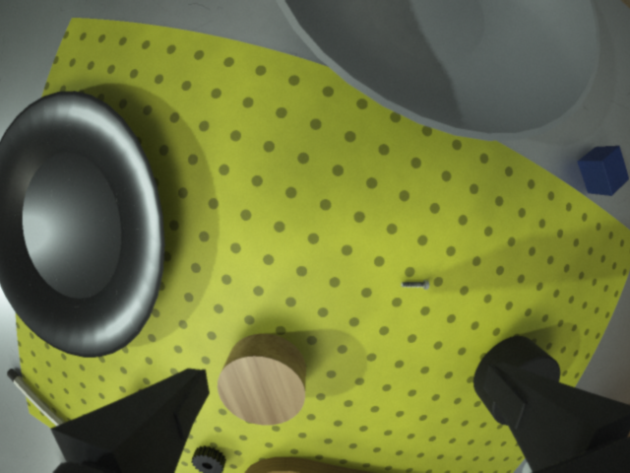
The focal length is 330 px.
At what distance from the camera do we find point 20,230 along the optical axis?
6.50 inches

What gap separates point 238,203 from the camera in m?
0.169

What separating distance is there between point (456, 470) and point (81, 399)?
317 mm

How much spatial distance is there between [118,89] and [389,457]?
12.22 inches

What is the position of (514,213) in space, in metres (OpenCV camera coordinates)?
(0.120, -0.014, 0.170)

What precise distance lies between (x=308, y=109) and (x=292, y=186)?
0.041 meters

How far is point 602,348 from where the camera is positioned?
0.191m

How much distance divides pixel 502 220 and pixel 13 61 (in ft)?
1.211

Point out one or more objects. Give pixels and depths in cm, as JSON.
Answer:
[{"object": "cube", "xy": [603, 169], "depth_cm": 14.2}, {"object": "pencil", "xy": [34, 397], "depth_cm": 19.0}, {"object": "plate", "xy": [75, 225], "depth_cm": 16.6}, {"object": "cylinder", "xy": [263, 379], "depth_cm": 15.9}, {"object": "bolt", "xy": [416, 284], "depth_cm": 17.3}, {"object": "gear", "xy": [209, 460], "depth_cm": 19.0}]

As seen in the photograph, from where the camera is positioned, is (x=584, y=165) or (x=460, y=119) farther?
(x=584, y=165)

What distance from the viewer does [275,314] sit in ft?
0.590

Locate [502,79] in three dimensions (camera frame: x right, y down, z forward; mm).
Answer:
(102, -86, 143)

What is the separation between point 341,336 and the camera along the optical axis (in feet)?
0.598

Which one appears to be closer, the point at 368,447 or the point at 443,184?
the point at 443,184

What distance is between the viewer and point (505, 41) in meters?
0.144

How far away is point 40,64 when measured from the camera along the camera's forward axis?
0.495 ft

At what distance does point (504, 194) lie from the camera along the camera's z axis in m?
0.168
